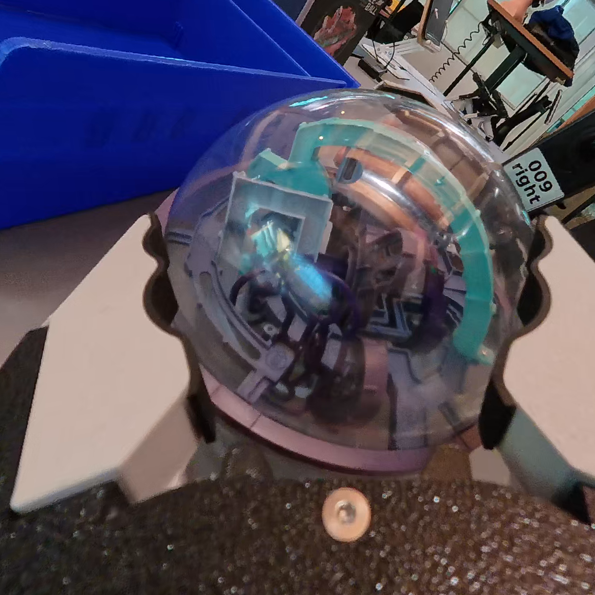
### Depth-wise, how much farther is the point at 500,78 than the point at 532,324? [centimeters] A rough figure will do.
233 centimetres

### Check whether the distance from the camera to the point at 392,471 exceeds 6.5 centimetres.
yes

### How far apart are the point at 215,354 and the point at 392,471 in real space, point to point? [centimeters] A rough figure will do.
7 centimetres

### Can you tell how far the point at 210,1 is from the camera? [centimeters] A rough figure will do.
35 centimetres

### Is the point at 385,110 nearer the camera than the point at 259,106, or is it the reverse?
the point at 385,110

